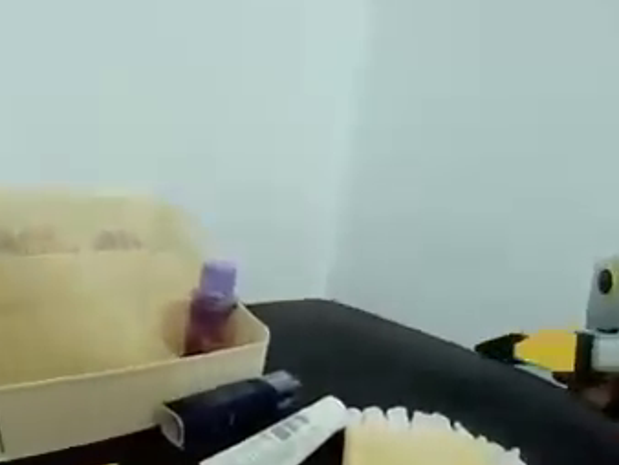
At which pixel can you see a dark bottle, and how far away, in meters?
(231, 407), 0.242 meters

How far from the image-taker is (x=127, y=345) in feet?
0.91

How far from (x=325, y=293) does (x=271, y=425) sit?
467 mm

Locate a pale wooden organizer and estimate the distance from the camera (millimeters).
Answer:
(0, 319), 216 millimeters

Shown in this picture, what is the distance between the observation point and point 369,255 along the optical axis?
67.8 cm

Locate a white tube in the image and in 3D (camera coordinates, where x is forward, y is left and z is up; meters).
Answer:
[279,447], at (0.221, 0.018, -0.137)

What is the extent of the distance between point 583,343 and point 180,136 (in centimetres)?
46.1

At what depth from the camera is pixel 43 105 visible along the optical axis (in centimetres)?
31.6

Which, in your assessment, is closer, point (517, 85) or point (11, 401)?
point (11, 401)

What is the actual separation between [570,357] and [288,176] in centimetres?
47.2

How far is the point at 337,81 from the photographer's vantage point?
2.103 ft

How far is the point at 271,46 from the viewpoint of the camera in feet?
1.72

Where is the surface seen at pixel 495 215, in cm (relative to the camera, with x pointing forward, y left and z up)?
(54.6, -28.2, 3.6)

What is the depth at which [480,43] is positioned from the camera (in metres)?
0.54

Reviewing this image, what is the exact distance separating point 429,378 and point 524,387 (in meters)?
0.15

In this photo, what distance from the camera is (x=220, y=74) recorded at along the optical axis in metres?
0.47

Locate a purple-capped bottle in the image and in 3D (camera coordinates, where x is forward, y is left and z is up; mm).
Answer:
(211, 308), at (285, 74, -57)

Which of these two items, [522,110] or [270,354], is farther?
[522,110]

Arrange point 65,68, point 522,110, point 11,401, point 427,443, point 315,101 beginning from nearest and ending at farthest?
1. point 11,401
2. point 427,443
3. point 65,68
4. point 522,110
5. point 315,101

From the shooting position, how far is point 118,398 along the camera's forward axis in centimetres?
20.5

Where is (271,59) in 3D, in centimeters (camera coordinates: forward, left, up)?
(53.0, 5.0, 25.6)
